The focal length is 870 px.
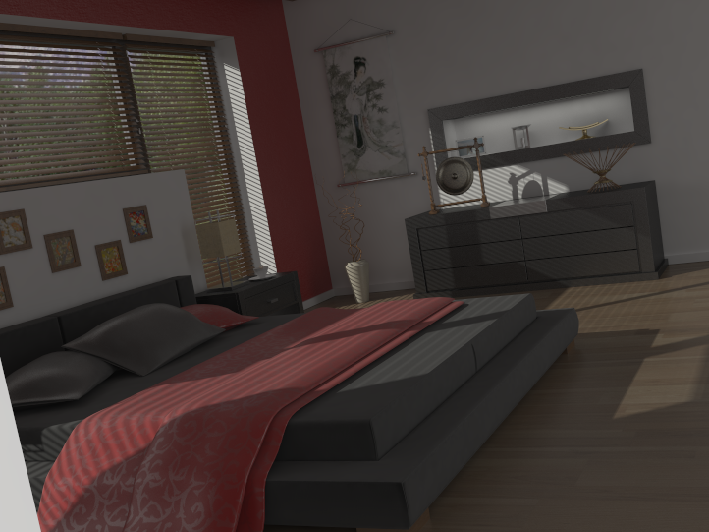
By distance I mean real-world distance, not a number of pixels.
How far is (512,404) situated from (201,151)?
12.4 ft

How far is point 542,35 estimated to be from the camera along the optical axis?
6211mm

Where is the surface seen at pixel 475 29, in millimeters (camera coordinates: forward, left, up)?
(6418, -892, 1730)

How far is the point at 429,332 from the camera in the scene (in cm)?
365

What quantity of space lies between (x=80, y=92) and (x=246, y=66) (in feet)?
5.05

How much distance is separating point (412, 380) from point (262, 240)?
3.84 m

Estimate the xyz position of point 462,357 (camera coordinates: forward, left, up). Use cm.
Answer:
(325, -40, -34)

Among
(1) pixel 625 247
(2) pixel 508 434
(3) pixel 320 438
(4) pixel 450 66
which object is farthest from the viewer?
(4) pixel 450 66

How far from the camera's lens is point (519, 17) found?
6261 mm

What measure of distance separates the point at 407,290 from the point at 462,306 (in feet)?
9.29

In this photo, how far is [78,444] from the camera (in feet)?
9.77

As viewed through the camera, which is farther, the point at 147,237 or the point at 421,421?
the point at 147,237

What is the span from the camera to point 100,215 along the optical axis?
193 inches

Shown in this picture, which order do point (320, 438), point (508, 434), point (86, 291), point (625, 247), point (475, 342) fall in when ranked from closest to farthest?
point (320, 438)
point (508, 434)
point (475, 342)
point (86, 291)
point (625, 247)

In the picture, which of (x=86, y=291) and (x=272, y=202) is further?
(x=272, y=202)

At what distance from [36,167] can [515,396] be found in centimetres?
304

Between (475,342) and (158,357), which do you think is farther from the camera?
(158,357)

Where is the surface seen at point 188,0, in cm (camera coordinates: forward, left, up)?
(598, 112, 179)

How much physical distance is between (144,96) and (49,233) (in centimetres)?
152

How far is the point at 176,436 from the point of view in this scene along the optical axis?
2.78 meters

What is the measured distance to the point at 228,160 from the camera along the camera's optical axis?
21.4ft

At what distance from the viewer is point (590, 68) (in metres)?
6.11

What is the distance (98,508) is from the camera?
2.77 meters
